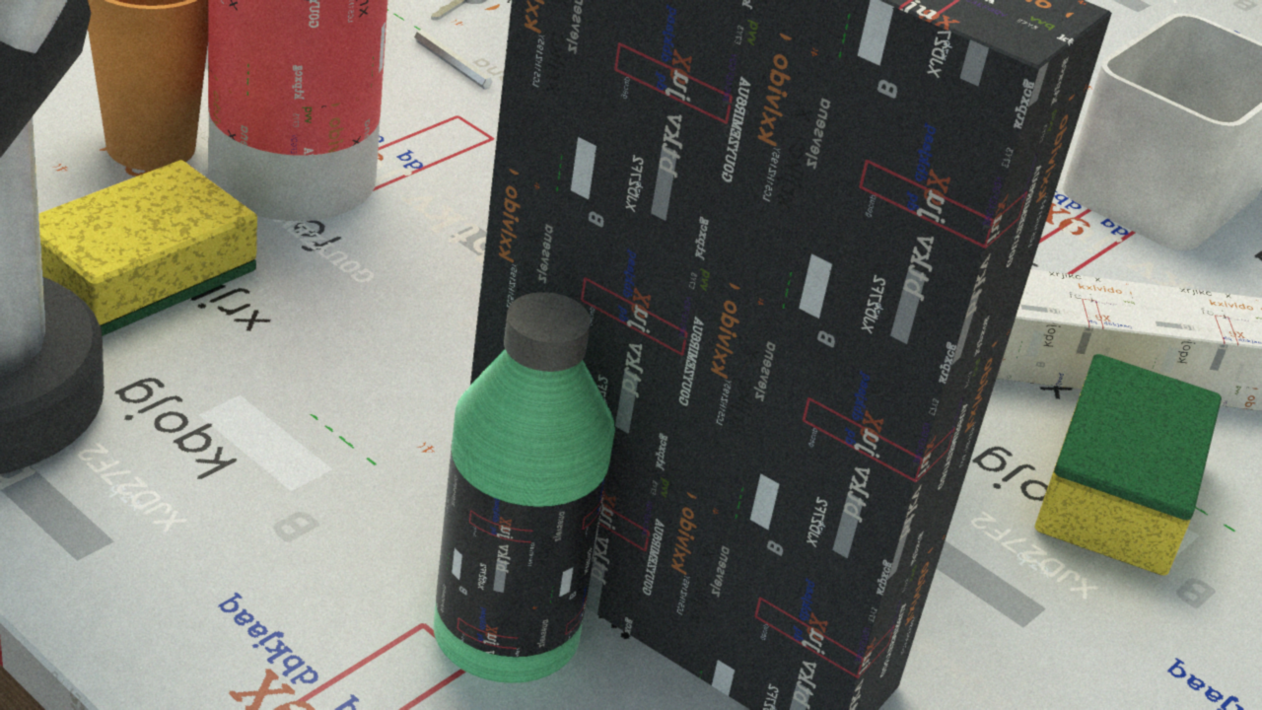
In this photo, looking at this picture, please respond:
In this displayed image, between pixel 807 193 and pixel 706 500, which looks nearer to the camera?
pixel 807 193

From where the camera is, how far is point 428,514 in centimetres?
84.6

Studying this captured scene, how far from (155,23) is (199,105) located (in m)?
0.069

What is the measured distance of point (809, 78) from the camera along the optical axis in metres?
0.627

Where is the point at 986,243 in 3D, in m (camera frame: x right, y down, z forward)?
(0.112, -0.035, 0.615)

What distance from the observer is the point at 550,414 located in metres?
0.705

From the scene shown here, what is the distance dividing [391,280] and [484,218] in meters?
0.077

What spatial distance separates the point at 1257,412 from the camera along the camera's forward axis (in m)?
0.985

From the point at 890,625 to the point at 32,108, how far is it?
0.385 metres

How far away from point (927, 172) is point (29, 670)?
404 millimetres

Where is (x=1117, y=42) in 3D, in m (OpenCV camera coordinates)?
(0.321, -0.206, 1.290)

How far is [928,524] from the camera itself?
717mm

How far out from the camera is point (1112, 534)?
873 millimetres

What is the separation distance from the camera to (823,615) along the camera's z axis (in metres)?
0.732

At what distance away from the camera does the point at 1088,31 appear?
60.2cm

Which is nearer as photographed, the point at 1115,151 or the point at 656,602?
the point at 656,602

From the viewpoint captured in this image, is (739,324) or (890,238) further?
(739,324)
